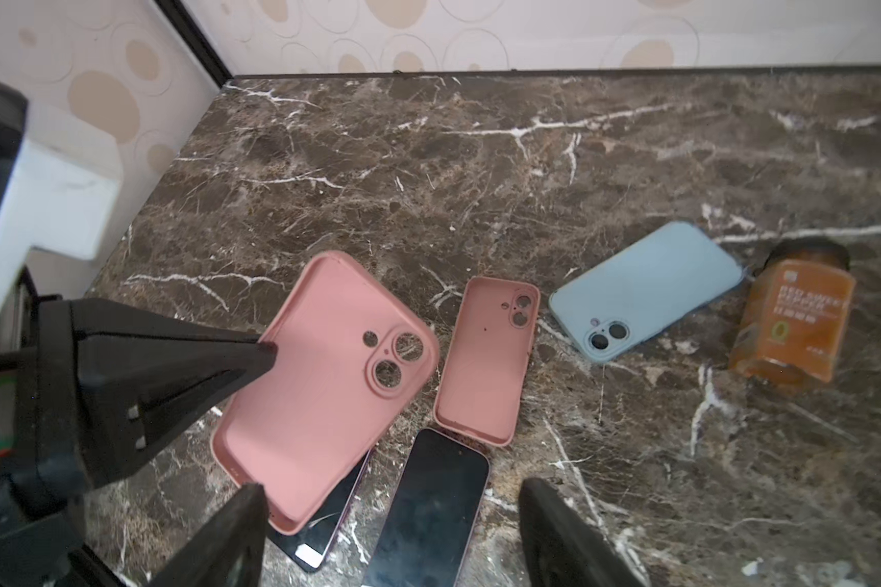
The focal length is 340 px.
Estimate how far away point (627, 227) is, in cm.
34.9
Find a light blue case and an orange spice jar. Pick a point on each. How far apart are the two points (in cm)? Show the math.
Light blue case: pixel (674, 271), depth ≈ 31.2 cm
Orange spice jar: pixel (797, 311), depth ≈ 24.5 cm
Gap in the image plane ≈ 4.7 cm
Depth gap = 31.2 - 24.5 = 6.7 cm
Straight-line distance = √(gap in the image plane² + depth gap²) = √(4.7² + 6.7²) = 8.2 cm
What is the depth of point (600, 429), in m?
0.289
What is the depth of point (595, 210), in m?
0.365
